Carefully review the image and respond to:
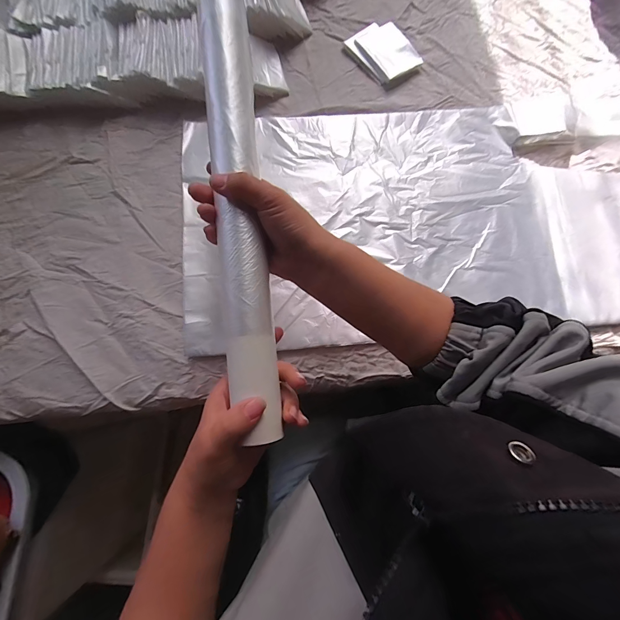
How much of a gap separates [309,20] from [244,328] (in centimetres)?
50.6

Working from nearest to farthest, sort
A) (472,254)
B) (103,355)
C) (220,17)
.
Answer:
(220,17) → (103,355) → (472,254)

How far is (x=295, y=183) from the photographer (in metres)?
0.420

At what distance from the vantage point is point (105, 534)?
1.850ft

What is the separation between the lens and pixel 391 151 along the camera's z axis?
0.434 meters

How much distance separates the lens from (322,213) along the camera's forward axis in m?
0.409

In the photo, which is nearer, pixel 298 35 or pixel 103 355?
pixel 103 355

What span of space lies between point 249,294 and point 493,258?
0.319m

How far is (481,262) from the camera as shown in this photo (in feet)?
1.330

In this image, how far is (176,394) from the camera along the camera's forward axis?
14.58 inches

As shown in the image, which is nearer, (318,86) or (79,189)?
(79,189)

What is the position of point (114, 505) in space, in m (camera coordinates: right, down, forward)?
(-0.343, 0.343, 0.571)

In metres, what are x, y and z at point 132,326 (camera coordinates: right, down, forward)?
(-0.205, 0.019, 0.375)

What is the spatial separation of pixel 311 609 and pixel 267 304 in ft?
0.623

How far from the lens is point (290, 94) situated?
45.6cm

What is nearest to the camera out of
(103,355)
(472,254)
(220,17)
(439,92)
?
(220,17)

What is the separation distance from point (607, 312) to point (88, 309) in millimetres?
616

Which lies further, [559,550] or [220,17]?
[220,17]

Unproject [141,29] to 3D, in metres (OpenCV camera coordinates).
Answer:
(-0.215, -0.358, 0.414)

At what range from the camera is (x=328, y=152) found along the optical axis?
429 mm

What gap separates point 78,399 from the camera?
14.43 inches

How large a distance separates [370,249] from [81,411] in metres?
0.385

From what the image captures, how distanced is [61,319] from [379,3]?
632mm
